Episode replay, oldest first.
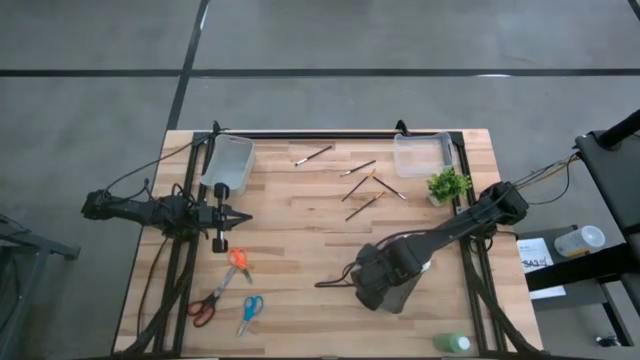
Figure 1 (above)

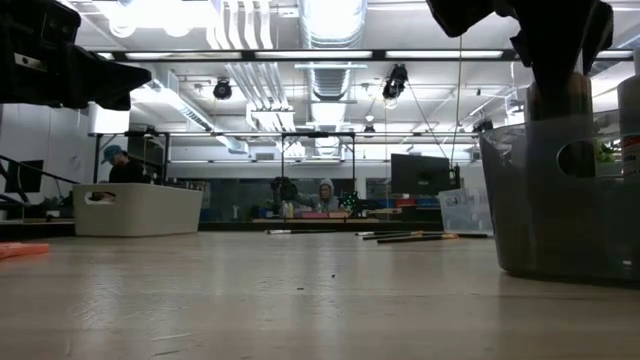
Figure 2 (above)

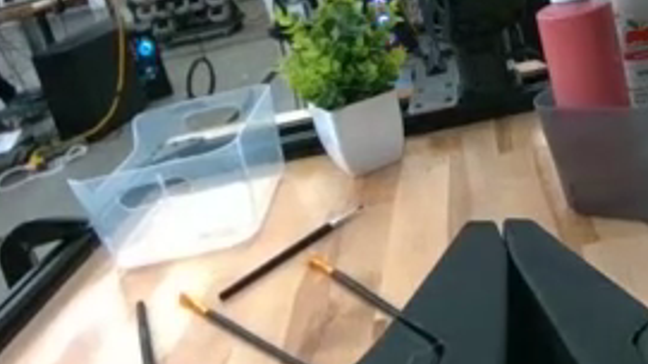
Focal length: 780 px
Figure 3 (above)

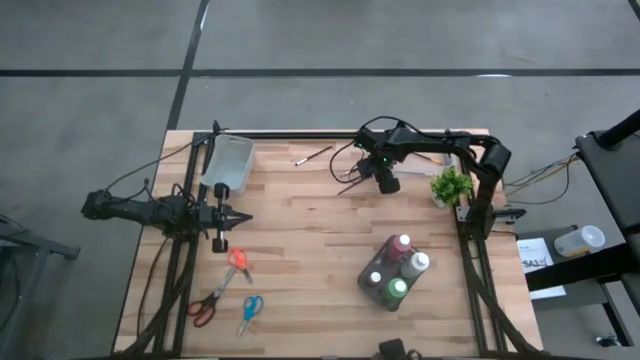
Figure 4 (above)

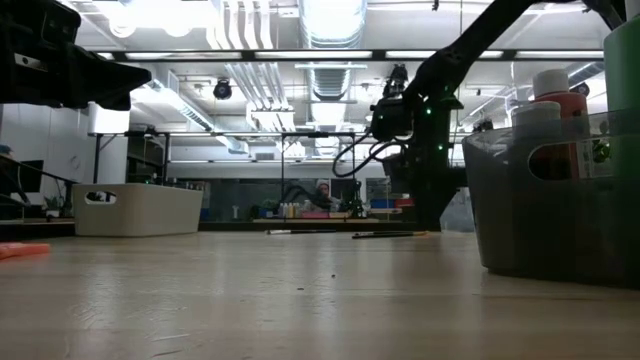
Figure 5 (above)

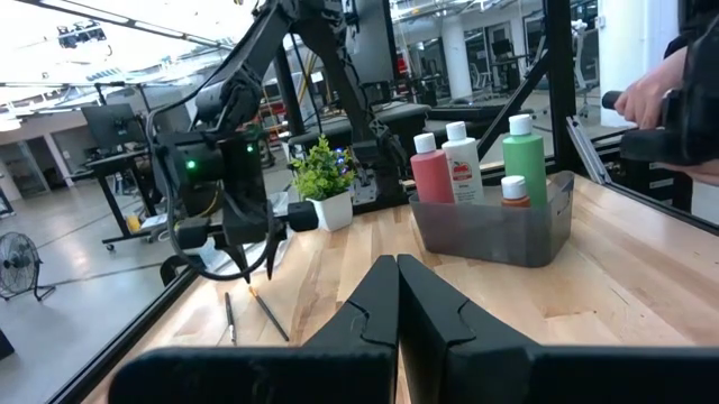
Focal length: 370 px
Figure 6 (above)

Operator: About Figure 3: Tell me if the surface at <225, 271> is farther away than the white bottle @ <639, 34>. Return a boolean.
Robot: True
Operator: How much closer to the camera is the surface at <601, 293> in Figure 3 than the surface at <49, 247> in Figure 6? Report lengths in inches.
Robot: 169.0
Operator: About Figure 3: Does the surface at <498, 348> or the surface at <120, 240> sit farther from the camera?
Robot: surface at <120, 240>
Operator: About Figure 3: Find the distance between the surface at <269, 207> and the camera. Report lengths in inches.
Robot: 27.6
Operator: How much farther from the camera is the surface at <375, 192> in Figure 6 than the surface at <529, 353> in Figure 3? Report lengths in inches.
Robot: 27.5
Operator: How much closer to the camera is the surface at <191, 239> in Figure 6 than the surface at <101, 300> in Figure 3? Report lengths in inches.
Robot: 5.7
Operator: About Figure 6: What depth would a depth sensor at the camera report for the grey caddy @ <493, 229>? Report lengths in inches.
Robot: 17.6
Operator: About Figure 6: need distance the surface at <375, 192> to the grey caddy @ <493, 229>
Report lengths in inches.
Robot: 14.4
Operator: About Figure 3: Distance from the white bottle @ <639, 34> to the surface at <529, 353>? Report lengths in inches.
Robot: 18.9
